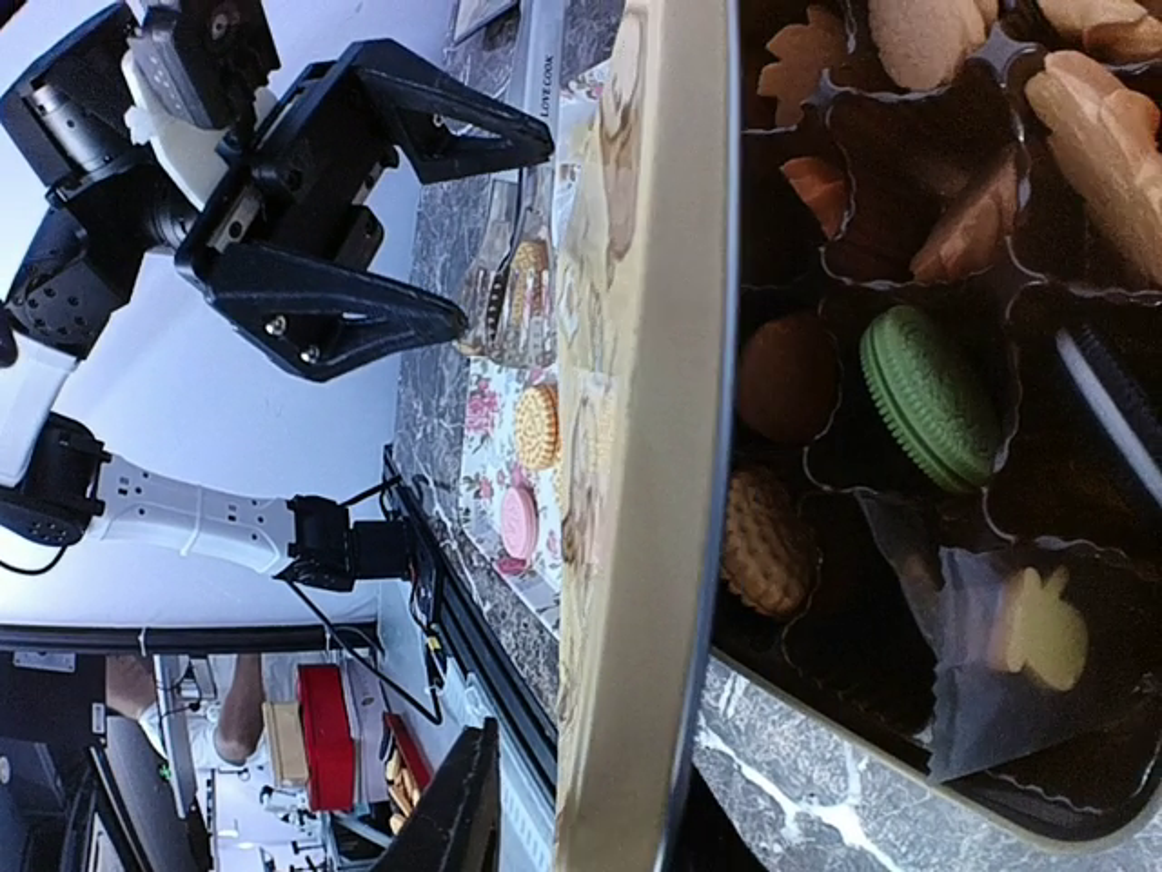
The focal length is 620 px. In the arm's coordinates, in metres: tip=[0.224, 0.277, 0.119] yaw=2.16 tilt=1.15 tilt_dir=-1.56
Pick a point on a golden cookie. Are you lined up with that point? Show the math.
Golden cookie: at (768, 553)
Where the gripper would land if lowered straight down: (806, 686)
Gap right in the picture ~ -0.019 m
Gap up in the picture ~ 0.028 m
Picture right, in the arm's axes = (cos(yaw), sin(yaw)) = (cos(2.16), sin(2.16)) = (-0.556, 0.831)
Picture up, in the arm's axes = (-sin(yaw), cos(yaw)) = (-0.831, -0.556)
Move = gap right * picture right + gap up * picture up = -0.019 * (-0.556, 0.831) + 0.028 * (-0.831, -0.556) = (-0.013, -0.031) m
Target = tip + move = (0.224, 0.277) + (-0.013, -0.031) = (0.211, 0.246) m
Length of the move = sqrt((-0.013)**2 + (-0.031)**2) = 0.034 m
Lined up (within 0.02 m)? 0.034 >= 0.02, so no
